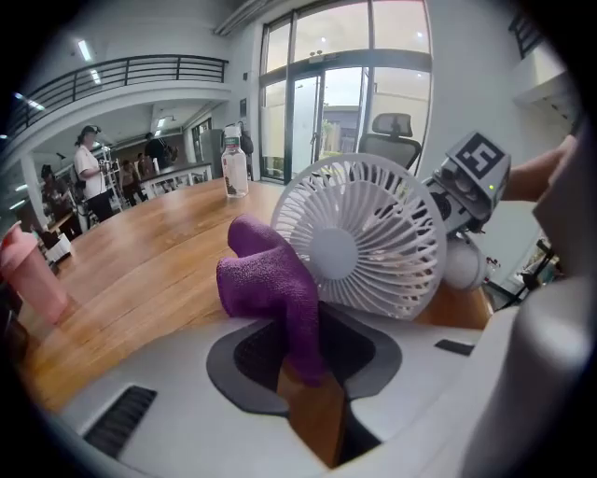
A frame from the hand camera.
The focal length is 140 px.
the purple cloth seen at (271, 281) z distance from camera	9 cm
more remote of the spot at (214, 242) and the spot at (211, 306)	the spot at (214, 242)
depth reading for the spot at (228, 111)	267 cm
